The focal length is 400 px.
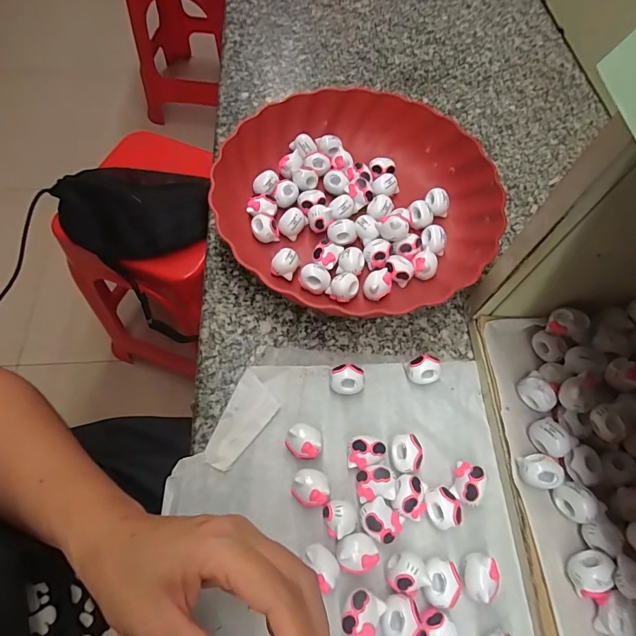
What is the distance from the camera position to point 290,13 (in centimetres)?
54.8

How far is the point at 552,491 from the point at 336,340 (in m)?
0.179

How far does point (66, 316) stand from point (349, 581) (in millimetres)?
1092

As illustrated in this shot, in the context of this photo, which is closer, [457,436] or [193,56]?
[457,436]

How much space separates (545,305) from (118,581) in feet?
1.026

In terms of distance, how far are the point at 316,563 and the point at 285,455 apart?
7.0cm

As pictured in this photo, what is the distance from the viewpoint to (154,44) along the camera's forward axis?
66.67 inches

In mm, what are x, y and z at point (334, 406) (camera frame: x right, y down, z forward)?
(13, 66, 301)

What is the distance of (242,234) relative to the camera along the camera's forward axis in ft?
1.191

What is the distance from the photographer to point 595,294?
0.286 m

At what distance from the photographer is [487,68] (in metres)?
0.512

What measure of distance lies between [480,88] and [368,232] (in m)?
0.290

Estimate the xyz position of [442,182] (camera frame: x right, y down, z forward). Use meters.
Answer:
(0.125, -0.136, 0.404)

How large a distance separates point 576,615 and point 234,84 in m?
0.568

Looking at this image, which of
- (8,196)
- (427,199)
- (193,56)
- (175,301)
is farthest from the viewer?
(193,56)

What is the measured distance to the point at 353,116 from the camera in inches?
16.25

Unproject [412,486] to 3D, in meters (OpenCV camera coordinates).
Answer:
(0.061, 0.109, 0.260)

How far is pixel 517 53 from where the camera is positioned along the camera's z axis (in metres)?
0.530

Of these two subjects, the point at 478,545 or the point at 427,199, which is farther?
the point at 427,199

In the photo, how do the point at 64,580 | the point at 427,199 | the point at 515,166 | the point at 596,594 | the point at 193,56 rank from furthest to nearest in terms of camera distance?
the point at 193,56 → the point at 515,166 → the point at 427,199 → the point at 64,580 → the point at 596,594

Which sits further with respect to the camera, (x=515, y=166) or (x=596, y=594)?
(x=515, y=166)

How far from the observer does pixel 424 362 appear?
0.979 ft

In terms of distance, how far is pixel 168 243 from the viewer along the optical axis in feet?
2.162
